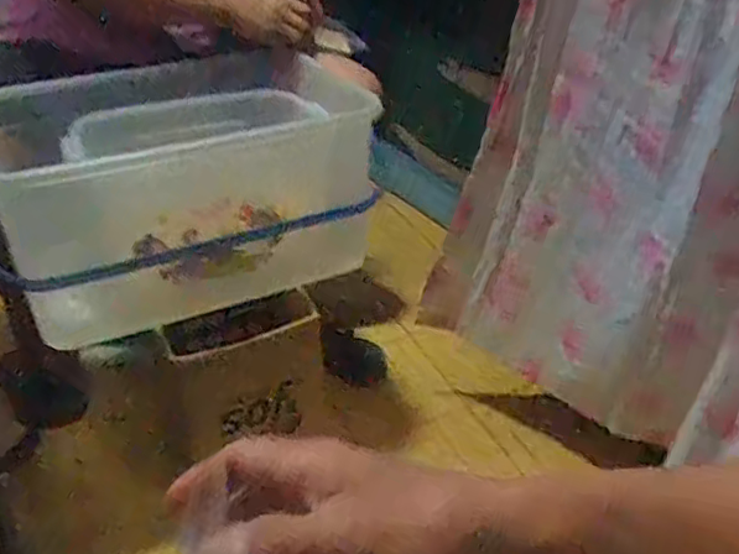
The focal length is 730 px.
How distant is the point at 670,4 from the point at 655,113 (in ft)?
0.63

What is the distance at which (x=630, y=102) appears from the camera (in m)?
0.88

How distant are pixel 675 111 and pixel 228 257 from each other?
56.4 centimetres

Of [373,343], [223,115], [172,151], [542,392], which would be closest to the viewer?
[172,151]

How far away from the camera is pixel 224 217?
86.9 centimetres

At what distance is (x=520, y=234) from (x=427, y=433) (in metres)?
0.35

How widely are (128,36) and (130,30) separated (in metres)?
0.01

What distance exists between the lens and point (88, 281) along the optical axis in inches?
33.09

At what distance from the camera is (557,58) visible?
86.3 cm

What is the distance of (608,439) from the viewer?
3.700 ft

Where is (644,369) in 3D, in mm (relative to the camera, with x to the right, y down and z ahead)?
(401, 135, 1062)

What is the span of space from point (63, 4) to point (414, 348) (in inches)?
30.62

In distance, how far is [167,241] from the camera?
85.5cm

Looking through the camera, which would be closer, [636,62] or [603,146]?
[636,62]

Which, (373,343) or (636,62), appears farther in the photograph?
(373,343)

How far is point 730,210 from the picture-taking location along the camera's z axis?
87.2 cm

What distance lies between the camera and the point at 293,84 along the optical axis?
3.667 feet

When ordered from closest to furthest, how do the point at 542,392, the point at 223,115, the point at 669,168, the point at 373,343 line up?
the point at 669,168, the point at 223,115, the point at 542,392, the point at 373,343

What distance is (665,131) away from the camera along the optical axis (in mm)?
877

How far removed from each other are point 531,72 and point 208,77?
1.642ft

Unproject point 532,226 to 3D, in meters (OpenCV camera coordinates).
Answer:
(0.231, -0.071, 1.030)

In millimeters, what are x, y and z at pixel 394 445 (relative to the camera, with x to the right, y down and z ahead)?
(37, 257, 1102)

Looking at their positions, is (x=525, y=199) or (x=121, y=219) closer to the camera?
(x=121, y=219)
